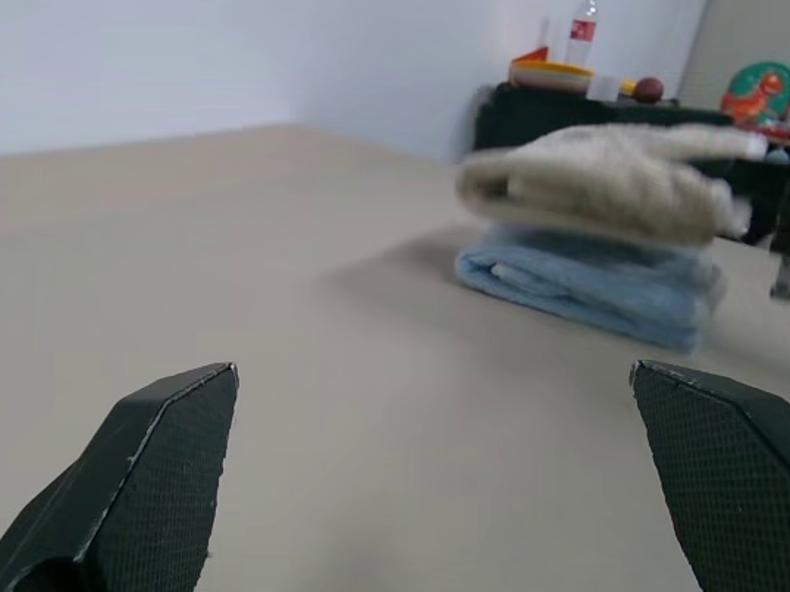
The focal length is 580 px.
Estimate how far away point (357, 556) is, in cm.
18.4
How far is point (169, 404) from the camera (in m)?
0.075
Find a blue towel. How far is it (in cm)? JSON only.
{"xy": [649, 293], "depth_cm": 34.0}
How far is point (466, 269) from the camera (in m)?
0.392
